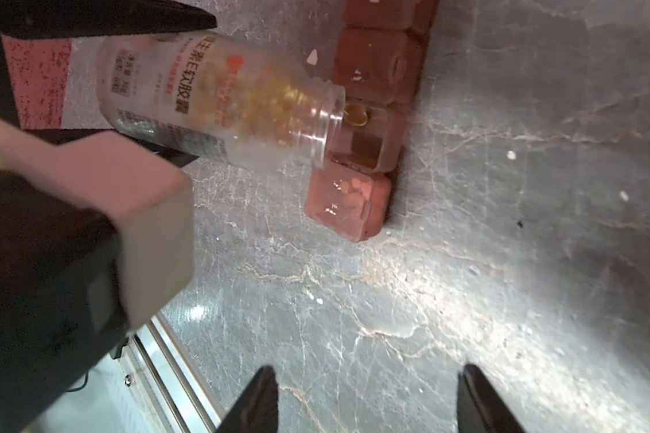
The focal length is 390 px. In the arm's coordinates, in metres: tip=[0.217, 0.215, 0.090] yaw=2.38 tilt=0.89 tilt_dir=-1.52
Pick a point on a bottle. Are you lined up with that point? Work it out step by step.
Bottle: pixel (209, 95)
Spot straight below the gripper: (489, 322)
Error right in the image: about -0.071 m
Error up in the image: about 0.082 m
Image right, in the arm's axes = (cos(yaw), sin(yaw)) = (cos(2.38), sin(2.38)) = (-0.724, 0.690)
Image up, in the arm's axes = (-sin(yaw), cos(yaw)) = (-0.690, -0.724)
Move = error right * image right + error up * image up = -0.071 * (-0.724, 0.690) + 0.082 * (-0.690, -0.724) = (-0.005, -0.108) m
Target = tip + move = (0.217, 0.215) + (-0.005, -0.108) = (0.212, 0.107) m
Distance to move = sqrt((-0.005)^2 + (-0.108)^2) = 0.108 m
Lined up (within 0.02 m)? 0.108 >= 0.02, so no
